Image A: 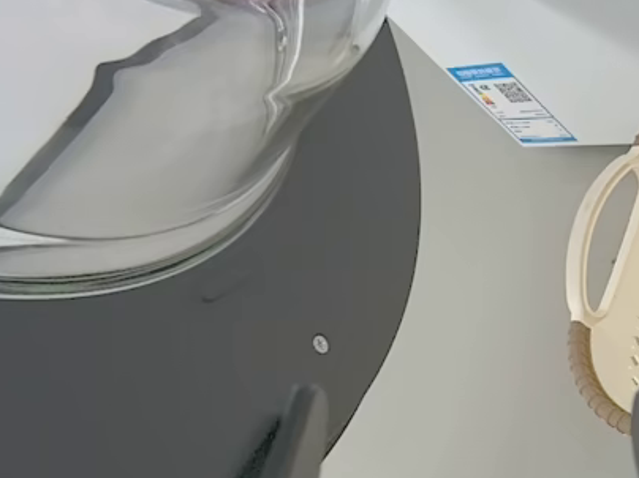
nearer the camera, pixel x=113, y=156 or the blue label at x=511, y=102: Pixel x=113, y=156.
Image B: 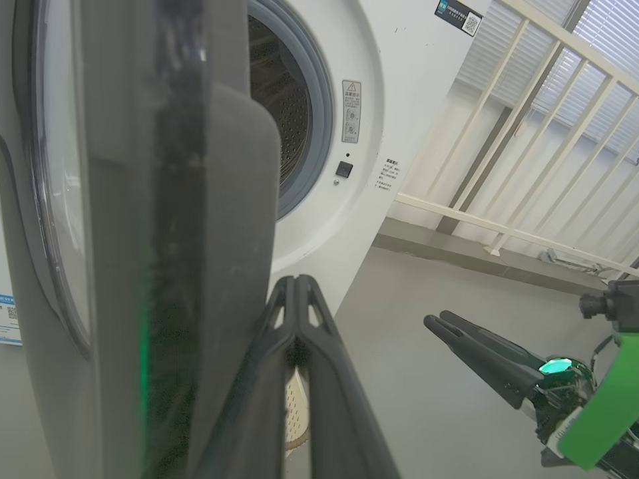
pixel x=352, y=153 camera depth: 48.8 centimeters.
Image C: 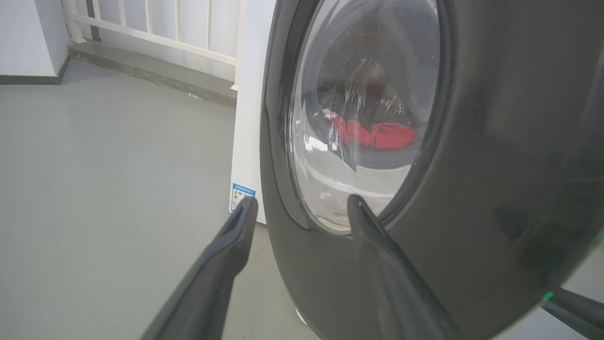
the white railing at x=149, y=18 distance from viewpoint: 125.3 centimeters.
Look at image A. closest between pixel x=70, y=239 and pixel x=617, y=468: Pixel x=70, y=239.
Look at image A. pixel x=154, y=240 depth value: 27.3 centimeters.
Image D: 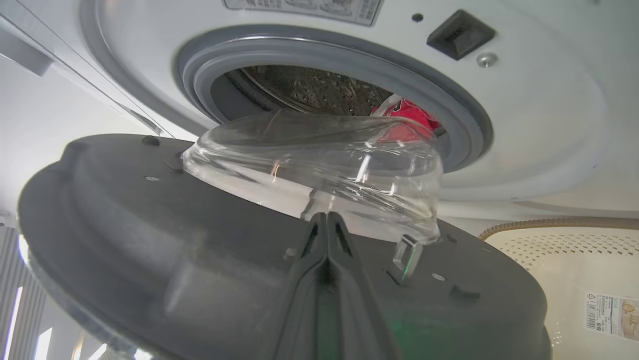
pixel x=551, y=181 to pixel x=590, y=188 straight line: 3.5 centimeters.
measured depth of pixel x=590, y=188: 24.7 centimeters.
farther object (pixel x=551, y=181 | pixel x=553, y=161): Pixel x=551, y=181.
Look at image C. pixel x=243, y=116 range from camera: 52.1 centimeters.
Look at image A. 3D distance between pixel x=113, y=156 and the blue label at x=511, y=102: 48.8 centimeters.
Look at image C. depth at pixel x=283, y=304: 54.5 centimeters.
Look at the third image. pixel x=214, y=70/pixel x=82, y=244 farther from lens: Pixel x=214, y=70.
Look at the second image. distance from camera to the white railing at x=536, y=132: 155.6 centimeters.
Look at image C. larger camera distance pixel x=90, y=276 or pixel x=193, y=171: Pixel x=193, y=171.
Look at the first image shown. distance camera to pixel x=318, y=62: 28.5 centimeters.
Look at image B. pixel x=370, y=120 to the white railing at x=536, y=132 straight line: 146.6 centimeters.
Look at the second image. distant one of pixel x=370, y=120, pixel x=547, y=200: Pixel x=547, y=200.
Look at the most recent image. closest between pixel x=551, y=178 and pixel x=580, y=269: Pixel x=551, y=178.
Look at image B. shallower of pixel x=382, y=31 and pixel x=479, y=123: Pixel x=382, y=31.
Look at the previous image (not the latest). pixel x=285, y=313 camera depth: 53.1 centimeters.
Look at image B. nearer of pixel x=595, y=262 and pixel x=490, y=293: Pixel x=490, y=293.
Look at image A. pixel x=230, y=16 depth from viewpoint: 26.8 centimeters.
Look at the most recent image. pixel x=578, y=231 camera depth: 32.9 centimeters.
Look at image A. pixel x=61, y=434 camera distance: 23.0 centimeters.
